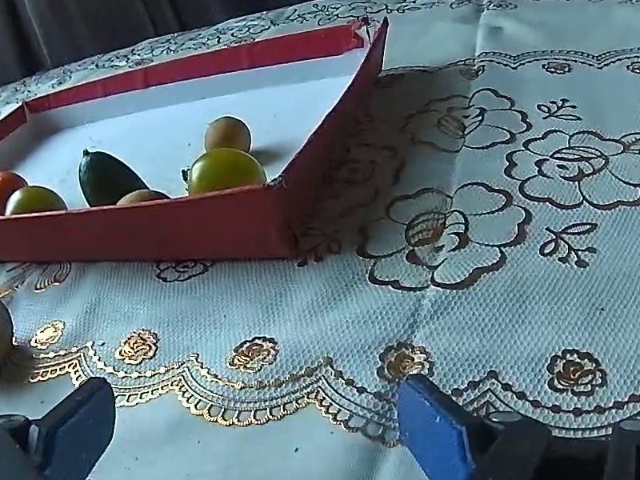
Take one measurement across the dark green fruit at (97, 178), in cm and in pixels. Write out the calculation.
Actual span ~ 2.5 cm
Opposite edges: (81, 187), (125, 164)
Span in pixels = sqrt((125 - 81)**2 + (187 - 164)**2) = 50 px
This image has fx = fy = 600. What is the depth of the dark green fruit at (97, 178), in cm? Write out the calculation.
Depth = focal length * actual span / span in pixels = 600 * 2.5 / 50 = 30.0 cm
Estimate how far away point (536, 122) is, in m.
0.269
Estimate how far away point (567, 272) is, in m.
0.184
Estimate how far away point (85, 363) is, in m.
0.229
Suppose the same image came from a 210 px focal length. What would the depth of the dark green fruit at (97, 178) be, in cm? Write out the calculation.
Depth = focal length * actual span / span in pixels = 210 * 2.5 / 50 = 10.5 cm
